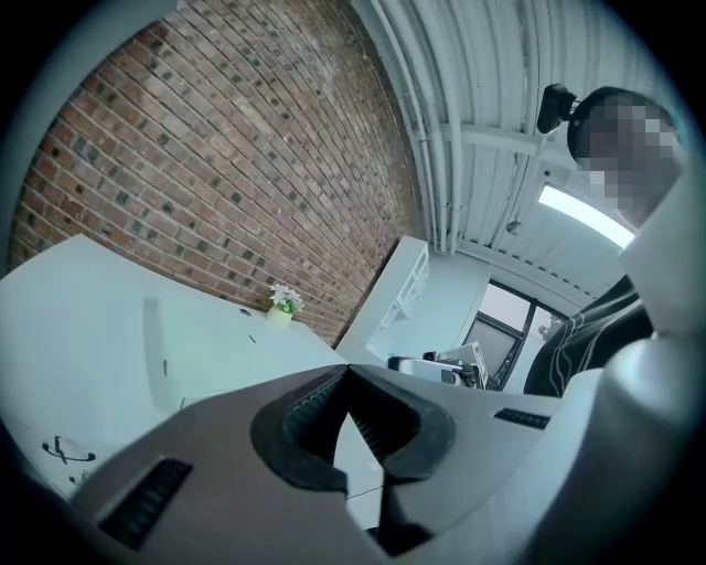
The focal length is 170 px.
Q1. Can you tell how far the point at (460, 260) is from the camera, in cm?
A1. roughly 244.8 centimetres

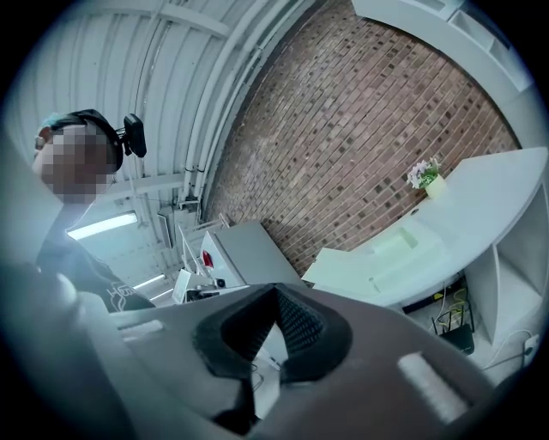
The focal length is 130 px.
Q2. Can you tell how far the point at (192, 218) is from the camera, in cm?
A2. roughly 226.8 centimetres

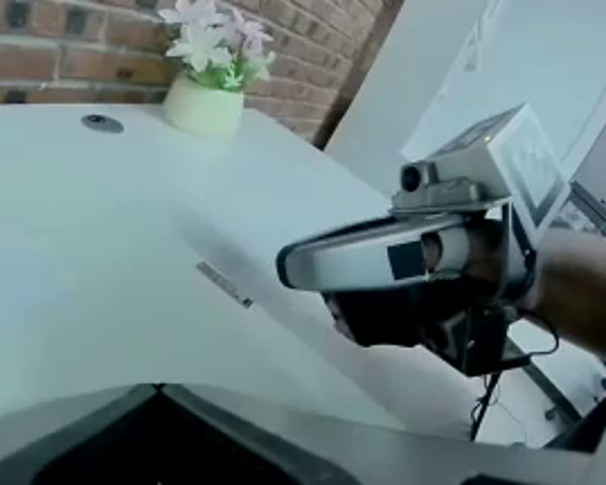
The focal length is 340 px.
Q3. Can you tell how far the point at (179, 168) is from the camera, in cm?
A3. roughly 38.2 centimetres

